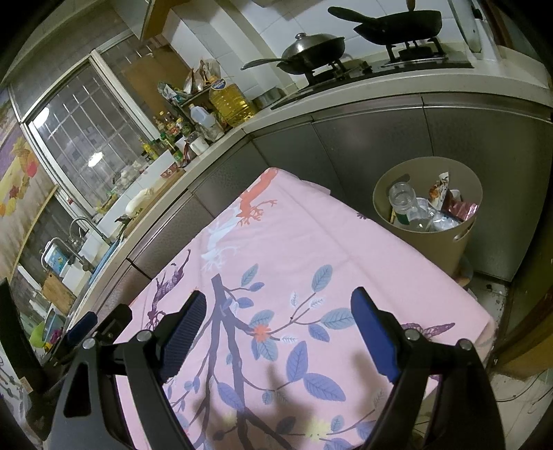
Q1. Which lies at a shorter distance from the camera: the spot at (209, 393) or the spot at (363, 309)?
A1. spot at (363, 309)

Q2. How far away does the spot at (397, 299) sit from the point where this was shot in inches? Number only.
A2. 8

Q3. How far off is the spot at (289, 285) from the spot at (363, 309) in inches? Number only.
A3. 8

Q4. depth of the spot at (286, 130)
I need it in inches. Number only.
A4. 29

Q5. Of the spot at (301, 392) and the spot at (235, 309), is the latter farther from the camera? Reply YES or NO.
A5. YES

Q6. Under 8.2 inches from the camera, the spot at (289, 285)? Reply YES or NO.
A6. NO

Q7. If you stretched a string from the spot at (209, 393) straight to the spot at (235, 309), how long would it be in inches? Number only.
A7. 6

